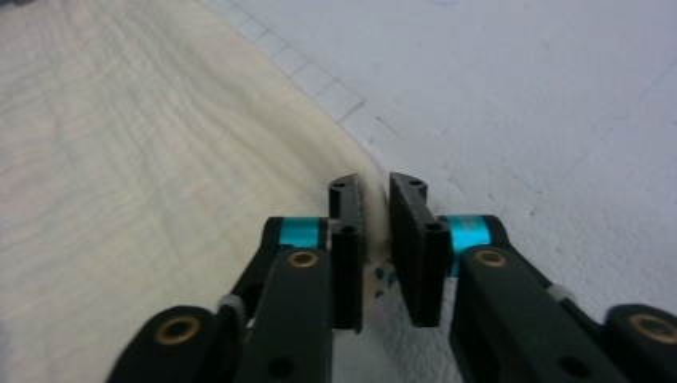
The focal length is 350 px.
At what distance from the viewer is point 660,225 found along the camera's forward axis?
0.10 meters

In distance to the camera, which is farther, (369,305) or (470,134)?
(470,134)

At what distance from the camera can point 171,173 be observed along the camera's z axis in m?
0.15

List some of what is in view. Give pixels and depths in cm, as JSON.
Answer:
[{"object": "cloth", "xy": [144, 174], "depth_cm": 15.5}]

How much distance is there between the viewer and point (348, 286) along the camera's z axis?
0.245 feet

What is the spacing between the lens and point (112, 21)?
8.98 inches

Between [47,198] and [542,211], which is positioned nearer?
[542,211]

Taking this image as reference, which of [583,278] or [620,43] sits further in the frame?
[620,43]

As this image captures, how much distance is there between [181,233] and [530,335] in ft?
0.41

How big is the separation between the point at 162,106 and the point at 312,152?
101 millimetres

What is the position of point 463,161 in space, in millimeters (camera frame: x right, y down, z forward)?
(44, -10, 122)

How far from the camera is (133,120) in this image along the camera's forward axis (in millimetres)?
175

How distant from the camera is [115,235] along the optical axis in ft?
0.47

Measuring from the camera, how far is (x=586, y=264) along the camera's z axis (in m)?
0.10

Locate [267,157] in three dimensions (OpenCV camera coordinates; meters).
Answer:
(-0.027, -0.013, 0.133)

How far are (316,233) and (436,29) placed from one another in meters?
0.12

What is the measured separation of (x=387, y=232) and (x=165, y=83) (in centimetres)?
15.1

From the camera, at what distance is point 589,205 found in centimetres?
10.5
